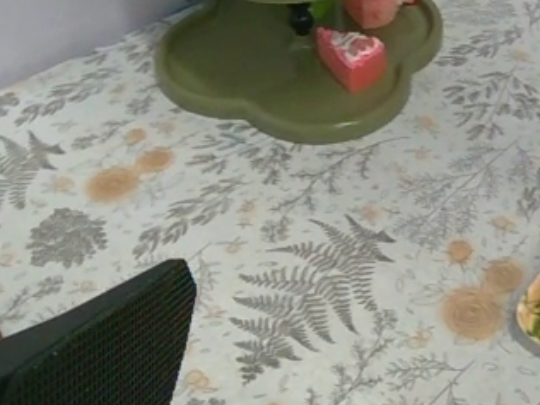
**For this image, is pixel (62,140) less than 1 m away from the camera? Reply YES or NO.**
YES

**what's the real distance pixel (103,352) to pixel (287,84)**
My estimate is 59.5 cm.

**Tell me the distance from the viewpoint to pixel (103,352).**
11.3 cm, roughly.

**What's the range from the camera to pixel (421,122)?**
The camera is 64.9 cm from pixel (421,122).

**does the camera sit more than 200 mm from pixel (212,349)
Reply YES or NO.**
YES

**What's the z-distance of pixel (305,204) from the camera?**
60.3 cm or so.

